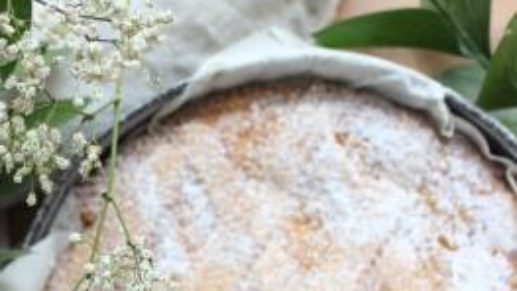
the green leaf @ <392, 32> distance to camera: 90.4 centimetres
